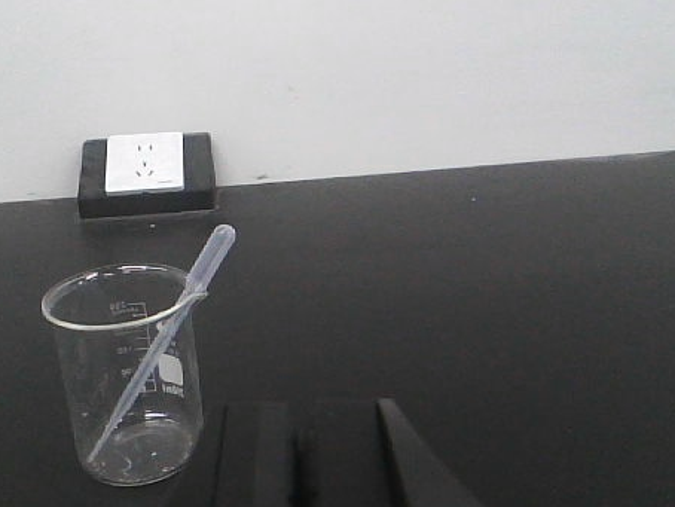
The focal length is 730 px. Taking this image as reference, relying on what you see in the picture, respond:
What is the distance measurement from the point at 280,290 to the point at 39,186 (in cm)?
42.1

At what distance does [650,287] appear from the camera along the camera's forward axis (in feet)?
1.869

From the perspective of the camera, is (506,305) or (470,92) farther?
(470,92)

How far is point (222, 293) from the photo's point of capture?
0.597m

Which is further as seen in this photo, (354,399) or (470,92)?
(470,92)

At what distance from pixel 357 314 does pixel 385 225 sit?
20.3cm

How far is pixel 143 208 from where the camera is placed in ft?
2.607

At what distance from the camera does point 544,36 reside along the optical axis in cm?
86.4

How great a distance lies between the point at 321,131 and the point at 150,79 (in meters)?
0.207

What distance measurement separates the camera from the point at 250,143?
87.6 cm

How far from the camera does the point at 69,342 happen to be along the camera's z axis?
33.8 centimetres

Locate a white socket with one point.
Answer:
(146,170)

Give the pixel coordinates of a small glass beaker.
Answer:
(92, 375)

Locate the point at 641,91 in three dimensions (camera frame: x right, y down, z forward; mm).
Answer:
(360, -193, 898)

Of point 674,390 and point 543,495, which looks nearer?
point 543,495

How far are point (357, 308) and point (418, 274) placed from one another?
79 millimetres

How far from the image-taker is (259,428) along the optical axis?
104mm

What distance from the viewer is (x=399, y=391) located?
445mm

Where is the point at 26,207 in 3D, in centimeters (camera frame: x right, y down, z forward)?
(-35.9, -5.3, 83.0)
